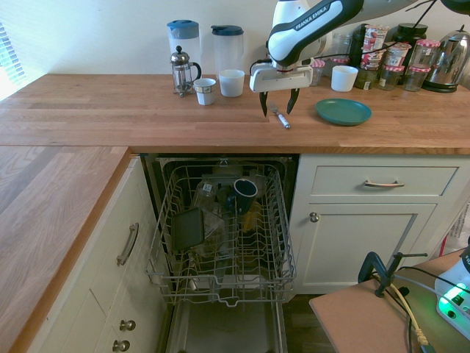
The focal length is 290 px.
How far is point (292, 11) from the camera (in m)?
0.75
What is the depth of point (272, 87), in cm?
90.8
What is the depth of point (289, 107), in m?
0.98
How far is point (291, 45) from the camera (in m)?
0.68
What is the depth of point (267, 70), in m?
0.87
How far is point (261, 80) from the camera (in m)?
0.88
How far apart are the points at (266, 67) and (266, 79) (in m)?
0.03
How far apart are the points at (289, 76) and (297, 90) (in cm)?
6.3
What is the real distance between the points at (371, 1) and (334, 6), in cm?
6.8
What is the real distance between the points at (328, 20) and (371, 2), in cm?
8.1
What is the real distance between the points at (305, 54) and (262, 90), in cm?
21.0
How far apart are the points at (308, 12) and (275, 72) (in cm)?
26.0
